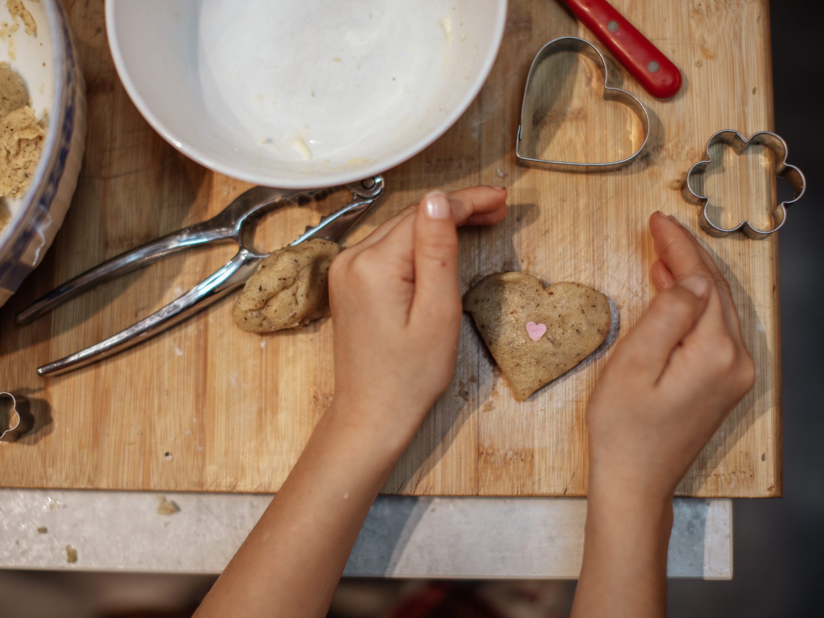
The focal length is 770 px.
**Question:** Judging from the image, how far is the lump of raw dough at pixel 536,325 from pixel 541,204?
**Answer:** About 5.6 centimetres.

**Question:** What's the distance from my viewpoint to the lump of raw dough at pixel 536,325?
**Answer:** Maybe 33.2 centimetres.

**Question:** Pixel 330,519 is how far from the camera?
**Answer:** Roughly 31.5 centimetres.

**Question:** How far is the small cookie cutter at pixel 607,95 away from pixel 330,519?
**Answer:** It's about 22.0 centimetres.

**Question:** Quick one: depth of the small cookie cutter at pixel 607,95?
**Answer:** It's roughly 34.7 centimetres from the lens.

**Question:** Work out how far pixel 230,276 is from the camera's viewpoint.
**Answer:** I'd estimate 33.4 centimetres.

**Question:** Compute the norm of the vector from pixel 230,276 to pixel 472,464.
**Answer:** ~13.4 centimetres

